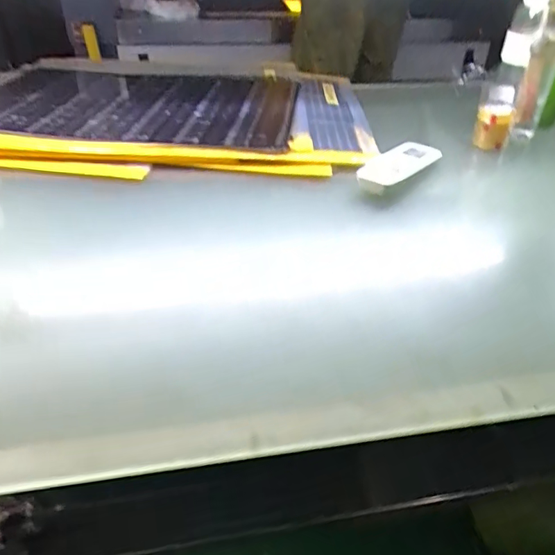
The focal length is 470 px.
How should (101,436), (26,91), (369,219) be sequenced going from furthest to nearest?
(26,91)
(369,219)
(101,436)

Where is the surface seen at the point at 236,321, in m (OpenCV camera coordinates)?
(-0.092, 0.098, 1.054)

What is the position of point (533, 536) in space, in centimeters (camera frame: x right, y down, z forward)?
(52.3, 52.8, 96.8)

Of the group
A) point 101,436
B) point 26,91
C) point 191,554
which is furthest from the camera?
point 26,91

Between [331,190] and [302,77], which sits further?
[302,77]

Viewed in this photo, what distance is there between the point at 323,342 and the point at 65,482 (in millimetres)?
806

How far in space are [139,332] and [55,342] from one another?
0.725ft

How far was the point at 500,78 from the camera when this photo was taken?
71.4cm

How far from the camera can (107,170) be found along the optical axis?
68.0cm

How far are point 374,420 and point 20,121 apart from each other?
72.6 centimetres

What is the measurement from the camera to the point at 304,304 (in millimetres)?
1014

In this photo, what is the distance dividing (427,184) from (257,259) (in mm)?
338

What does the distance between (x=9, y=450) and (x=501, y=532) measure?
1032 millimetres

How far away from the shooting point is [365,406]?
1.146 feet

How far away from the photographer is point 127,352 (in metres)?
1.106

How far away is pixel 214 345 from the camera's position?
1094 mm

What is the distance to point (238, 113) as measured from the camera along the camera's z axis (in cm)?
78.1

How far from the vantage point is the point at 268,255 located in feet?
2.928

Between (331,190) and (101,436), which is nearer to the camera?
(101,436)

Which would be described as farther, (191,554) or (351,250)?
(351,250)

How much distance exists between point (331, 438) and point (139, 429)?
136mm

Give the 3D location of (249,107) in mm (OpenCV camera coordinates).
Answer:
(-47, -287, 802)

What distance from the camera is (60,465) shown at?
30.8 cm
